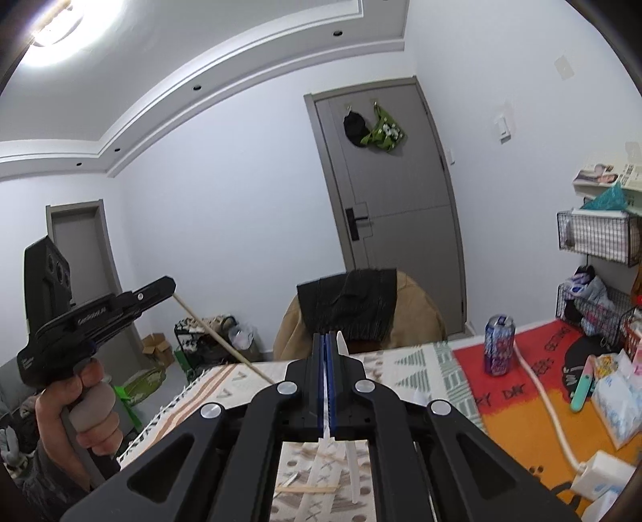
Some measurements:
Looking at the black garment near (x=355, y=303), how wide is it, in centimetres? Digits only. Answer: 28.7
Quick one: depth of the black garment near (x=355, y=303), in centimetres? Digits only. Answer: 69.5
What's the z-distance of the drink can from the camera, in centimetres? Digits only. Answer: 35.6
